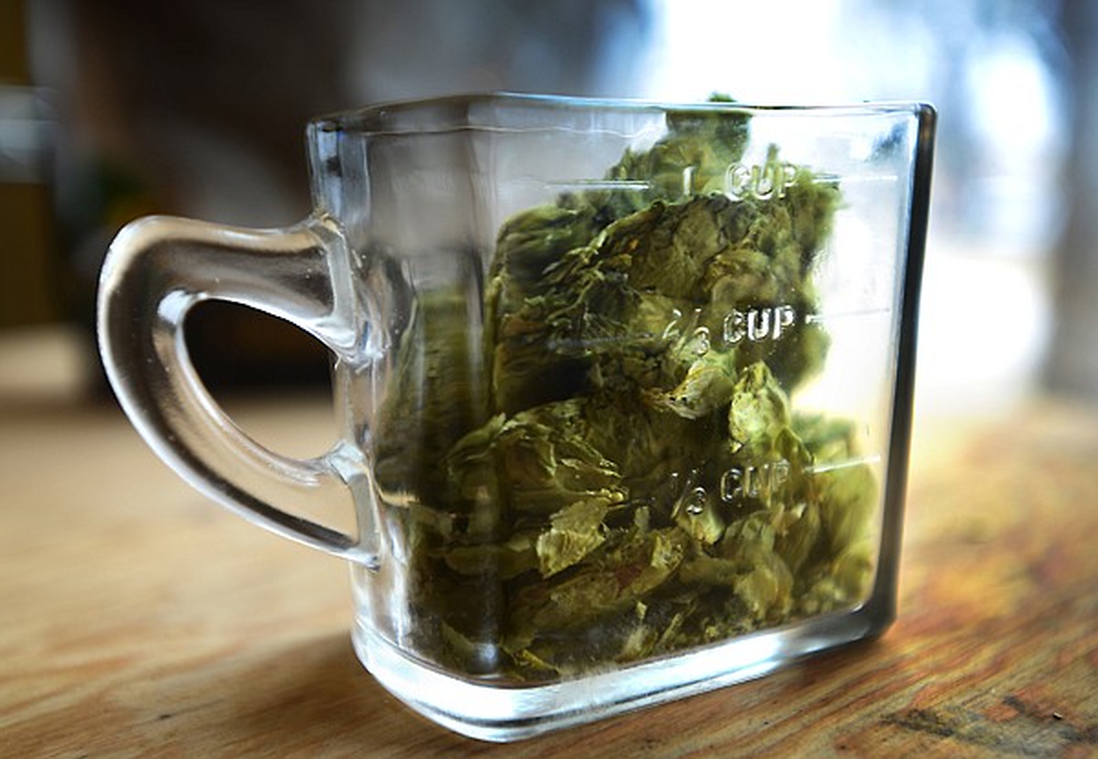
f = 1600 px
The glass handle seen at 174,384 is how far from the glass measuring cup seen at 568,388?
Approximately 2 inches.
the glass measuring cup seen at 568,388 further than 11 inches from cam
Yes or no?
No.
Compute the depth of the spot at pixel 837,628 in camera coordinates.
Approximately 9 inches.
